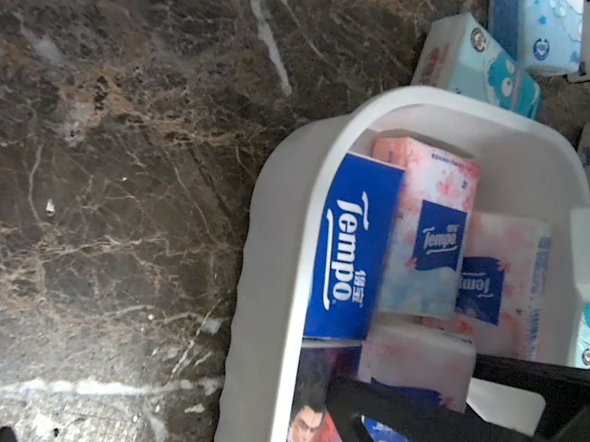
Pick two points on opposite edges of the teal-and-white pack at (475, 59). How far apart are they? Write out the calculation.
Actual span ≈ 5.7 cm
Edges: (423, 44), (528, 74)
Span in the image = √((528 − 423)² + (74 − 44)²) = 109 px
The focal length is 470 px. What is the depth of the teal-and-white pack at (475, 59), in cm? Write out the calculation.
Depth = focal length × actual span / span in the image = 470 × 5.7 / 109 = 24.6 cm
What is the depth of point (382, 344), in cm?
19.3
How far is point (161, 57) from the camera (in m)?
0.18
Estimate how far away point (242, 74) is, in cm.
19.9
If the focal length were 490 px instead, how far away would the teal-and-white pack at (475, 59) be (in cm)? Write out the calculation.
Depth = focal length × actual span / span in the image = 490 × 5.7 / 109 = 25.6 cm
